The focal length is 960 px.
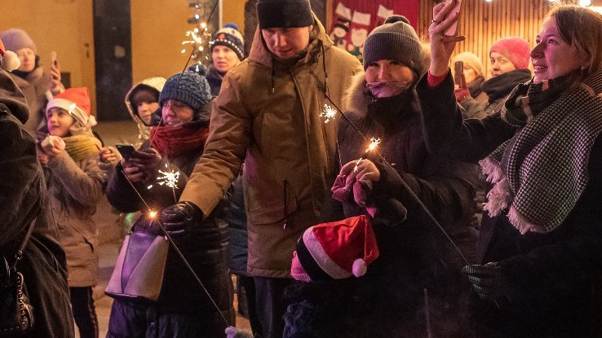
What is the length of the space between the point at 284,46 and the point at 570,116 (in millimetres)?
1570

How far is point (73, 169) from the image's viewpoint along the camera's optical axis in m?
5.62

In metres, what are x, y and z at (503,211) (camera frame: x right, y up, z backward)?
(0.64, -0.13, -2.97)

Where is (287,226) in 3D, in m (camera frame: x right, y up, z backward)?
(-0.05, -0.24, -4.11)

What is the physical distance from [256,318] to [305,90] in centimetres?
115

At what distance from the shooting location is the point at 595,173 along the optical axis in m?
2.78

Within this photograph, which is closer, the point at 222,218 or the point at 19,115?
the point at 19,115

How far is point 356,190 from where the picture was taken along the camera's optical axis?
3.10m

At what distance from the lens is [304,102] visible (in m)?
4.12

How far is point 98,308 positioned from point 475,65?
433 centimetres

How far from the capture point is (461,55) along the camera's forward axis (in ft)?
19.5

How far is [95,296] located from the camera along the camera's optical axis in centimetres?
881

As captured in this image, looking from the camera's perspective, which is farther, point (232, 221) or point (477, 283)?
point (232, 221)

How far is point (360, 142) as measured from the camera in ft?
11.6

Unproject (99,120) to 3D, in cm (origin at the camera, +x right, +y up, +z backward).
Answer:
(-434, 104, -2184)

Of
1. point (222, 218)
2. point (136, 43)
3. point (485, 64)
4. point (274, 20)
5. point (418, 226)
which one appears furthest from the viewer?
point (136, 43)

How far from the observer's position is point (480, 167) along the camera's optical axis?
10.7 feet

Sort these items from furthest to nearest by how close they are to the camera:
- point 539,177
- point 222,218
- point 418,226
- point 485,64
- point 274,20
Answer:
point 485,64, point 222,218, point 274,20, point 418,226, point 539,177

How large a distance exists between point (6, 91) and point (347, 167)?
3.47 feet

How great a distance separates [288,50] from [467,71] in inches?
75.1

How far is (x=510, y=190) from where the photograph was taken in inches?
115

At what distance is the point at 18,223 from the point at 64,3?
1981cm

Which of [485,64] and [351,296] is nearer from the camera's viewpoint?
[351,296]
